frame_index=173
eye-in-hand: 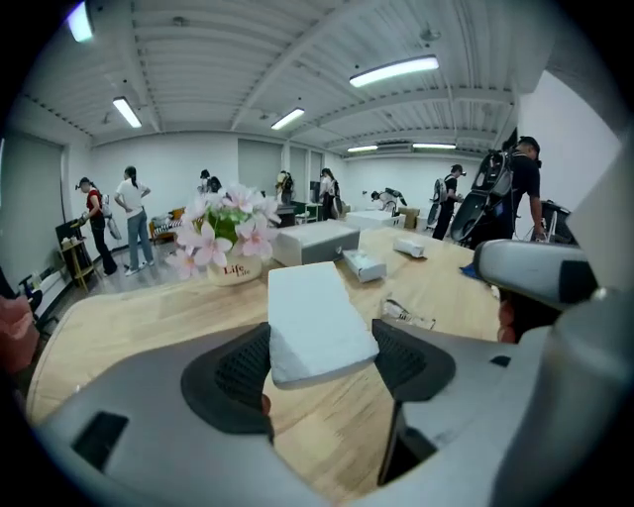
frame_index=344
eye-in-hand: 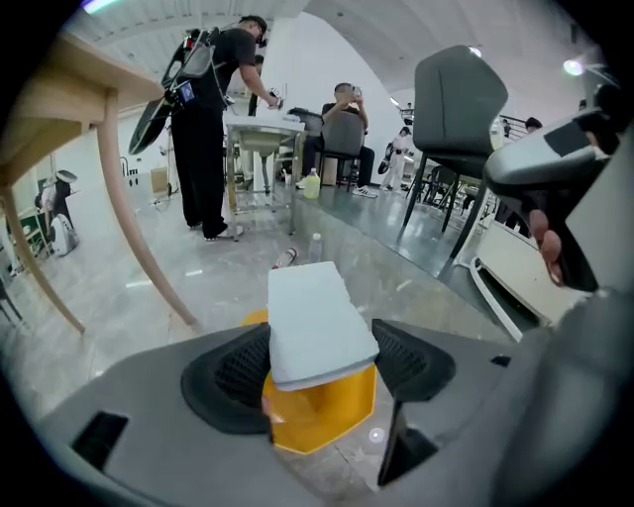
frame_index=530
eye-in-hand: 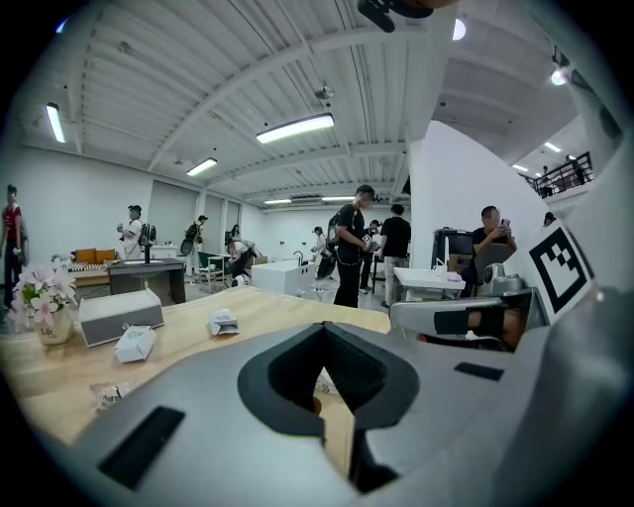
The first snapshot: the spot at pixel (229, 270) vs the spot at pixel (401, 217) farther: The spot at pixel (401, 217)
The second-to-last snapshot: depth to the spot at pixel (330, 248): 0.8 m
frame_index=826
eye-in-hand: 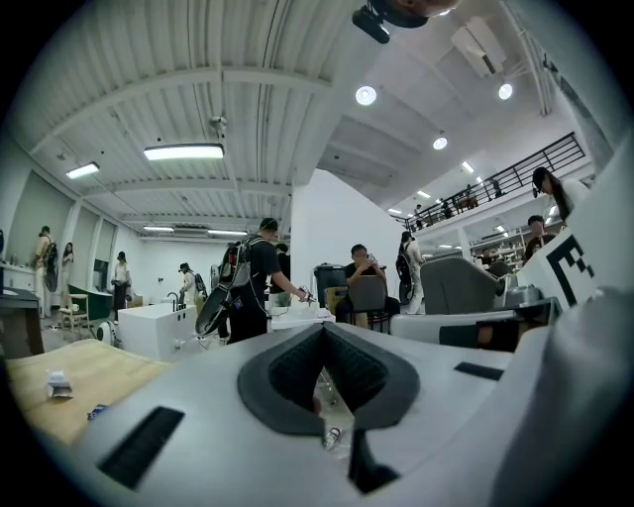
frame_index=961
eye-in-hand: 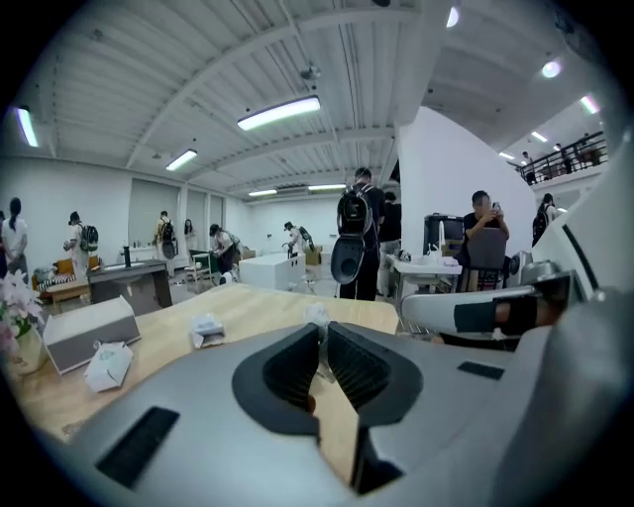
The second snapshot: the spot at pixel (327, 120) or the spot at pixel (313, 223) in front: The spot at pixel (313, 223)
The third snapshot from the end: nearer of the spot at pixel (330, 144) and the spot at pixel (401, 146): The spot at pixel (401, 146)
